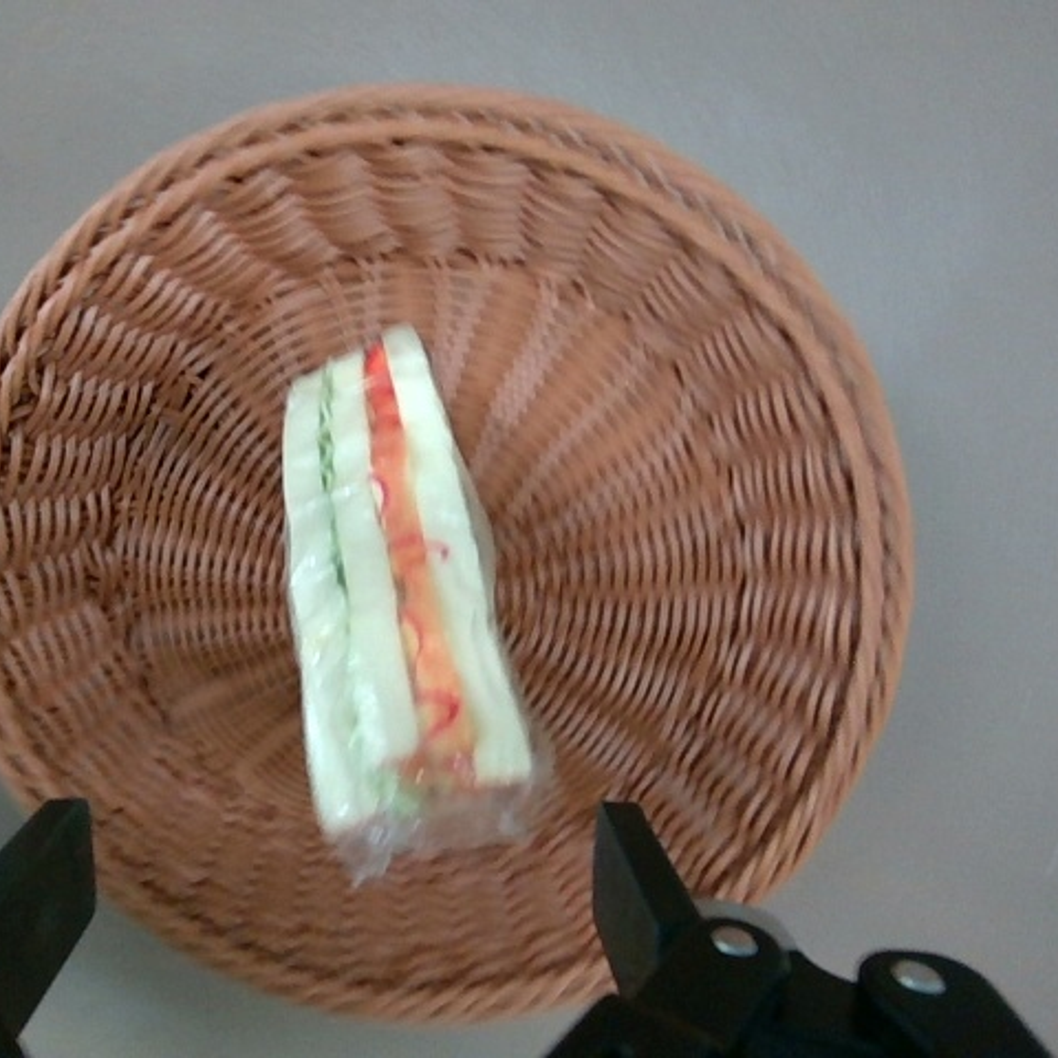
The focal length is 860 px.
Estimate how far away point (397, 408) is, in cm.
24.3
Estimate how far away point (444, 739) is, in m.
0.187
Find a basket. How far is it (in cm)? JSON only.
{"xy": [693, 530], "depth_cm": 28.9}
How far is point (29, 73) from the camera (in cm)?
28.0
